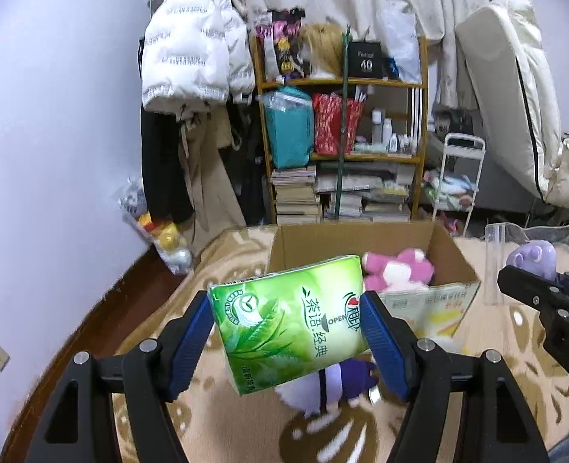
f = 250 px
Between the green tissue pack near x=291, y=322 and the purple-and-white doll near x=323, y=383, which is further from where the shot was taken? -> purple-and-white doll
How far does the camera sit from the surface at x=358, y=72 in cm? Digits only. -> 81.6
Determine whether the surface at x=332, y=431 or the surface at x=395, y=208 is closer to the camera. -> surface at x=332, y=431
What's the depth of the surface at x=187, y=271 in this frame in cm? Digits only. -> 113.6
